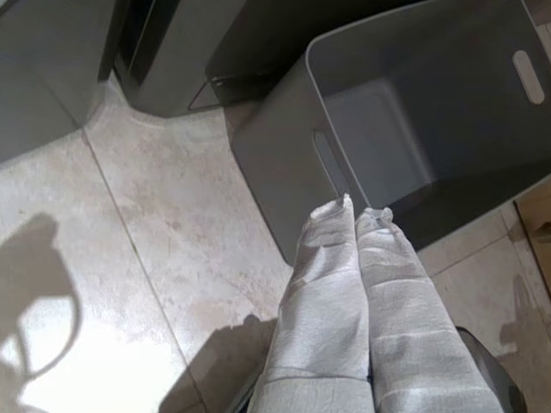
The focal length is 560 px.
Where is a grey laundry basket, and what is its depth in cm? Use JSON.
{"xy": [413, 118], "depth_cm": 95.6}
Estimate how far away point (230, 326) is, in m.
0.807
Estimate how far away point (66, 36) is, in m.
0.458
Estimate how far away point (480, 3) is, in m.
0.732
